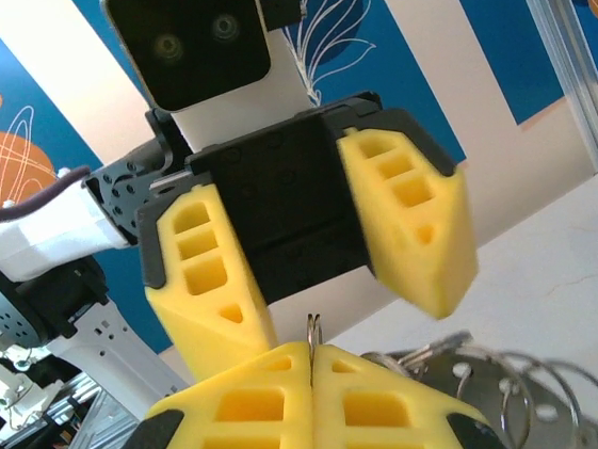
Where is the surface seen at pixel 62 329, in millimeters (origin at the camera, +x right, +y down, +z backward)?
(-230, 101, -412)

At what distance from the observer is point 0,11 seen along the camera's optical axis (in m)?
0.625

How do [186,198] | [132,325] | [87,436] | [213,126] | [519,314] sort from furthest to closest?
[87,436] > [132,325] > [519,314] > [213,126] > [186,198]

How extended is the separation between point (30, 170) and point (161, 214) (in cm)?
70.3

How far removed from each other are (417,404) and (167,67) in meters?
0.120

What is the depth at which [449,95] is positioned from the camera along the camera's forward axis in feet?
2.350

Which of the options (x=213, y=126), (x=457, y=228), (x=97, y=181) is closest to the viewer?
(x=457, y=228)

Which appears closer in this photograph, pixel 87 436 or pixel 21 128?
pixel 21 128

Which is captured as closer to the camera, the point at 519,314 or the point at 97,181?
the point at 97,181

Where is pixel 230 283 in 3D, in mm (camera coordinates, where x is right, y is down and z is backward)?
(-17, 14, -105)

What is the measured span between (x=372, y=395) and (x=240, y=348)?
0.033 m

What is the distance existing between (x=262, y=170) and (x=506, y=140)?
0.725 meters

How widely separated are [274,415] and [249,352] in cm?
2.0

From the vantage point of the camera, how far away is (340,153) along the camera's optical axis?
0.466 ft

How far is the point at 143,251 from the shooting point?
0.120m

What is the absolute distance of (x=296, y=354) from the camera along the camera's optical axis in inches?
3.31

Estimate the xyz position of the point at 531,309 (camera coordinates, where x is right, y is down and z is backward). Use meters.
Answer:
(0.313, 0.115, -0.556)

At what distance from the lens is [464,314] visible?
624 millimetres

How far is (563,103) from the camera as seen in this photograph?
73.7 cm

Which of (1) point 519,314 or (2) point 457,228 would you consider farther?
(1) point 519,314

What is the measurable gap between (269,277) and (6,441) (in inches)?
56.11

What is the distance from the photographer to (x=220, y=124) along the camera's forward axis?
0.508 feet

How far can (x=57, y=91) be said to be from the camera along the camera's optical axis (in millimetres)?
665
